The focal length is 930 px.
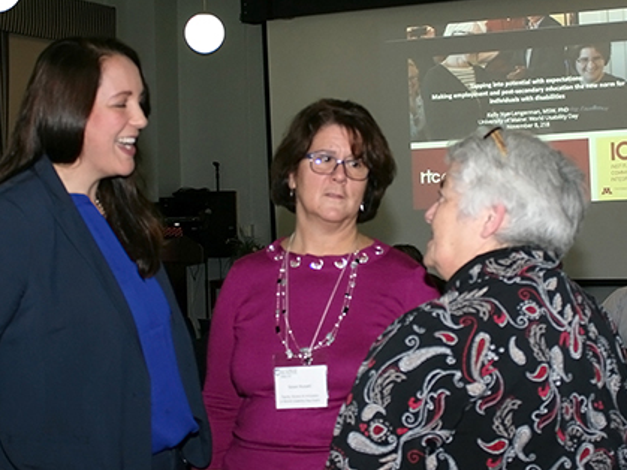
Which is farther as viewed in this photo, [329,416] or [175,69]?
[175,69]

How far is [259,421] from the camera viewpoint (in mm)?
2051

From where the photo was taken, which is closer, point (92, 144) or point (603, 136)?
point (92, 144)

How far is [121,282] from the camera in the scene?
5.94 feet

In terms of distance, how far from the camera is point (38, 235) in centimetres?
161

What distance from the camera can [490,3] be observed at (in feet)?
27.8

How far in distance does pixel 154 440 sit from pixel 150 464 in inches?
3.5

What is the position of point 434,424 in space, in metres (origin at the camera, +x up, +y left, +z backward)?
(-0.25, -0.16, -1.23)

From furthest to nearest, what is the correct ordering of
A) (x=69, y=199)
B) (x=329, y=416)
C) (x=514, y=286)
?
1. (x=329, y=416)
2. (x=69, y=199)
3. (x=514, y=286)

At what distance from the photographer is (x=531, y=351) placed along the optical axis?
1263 mm

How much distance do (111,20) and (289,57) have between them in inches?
72.3

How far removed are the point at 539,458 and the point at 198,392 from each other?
887 mm

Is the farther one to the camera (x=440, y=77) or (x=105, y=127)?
(x=440, y=77)

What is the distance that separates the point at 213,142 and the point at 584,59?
393cm

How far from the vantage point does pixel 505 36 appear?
332 inches

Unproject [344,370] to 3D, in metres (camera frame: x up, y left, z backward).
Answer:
(-0.30, -0.07, -2.03)

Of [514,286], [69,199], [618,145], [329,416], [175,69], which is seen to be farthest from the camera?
[175,69]

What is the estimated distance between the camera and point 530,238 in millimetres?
1399

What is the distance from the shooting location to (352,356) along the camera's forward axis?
2053mm

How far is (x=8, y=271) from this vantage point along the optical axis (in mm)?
1549

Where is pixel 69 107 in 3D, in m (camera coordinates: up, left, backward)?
(0.23, 0.44, -1.71)

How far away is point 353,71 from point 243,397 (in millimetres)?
7134

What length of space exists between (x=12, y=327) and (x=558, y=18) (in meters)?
7.47
